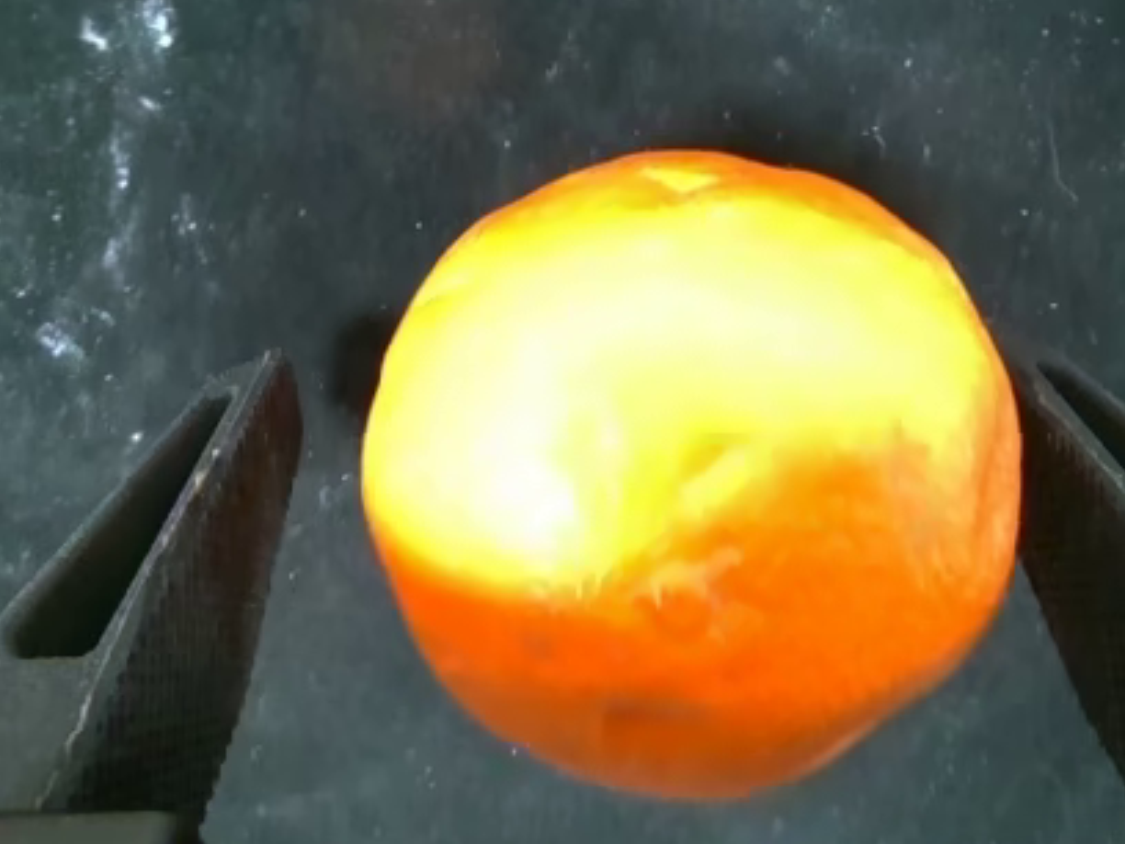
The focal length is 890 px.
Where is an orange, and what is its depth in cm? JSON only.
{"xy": [693, 437], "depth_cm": 7.0}
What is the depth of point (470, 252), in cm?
8.7
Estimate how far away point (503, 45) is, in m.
0.120
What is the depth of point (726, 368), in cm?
7.1
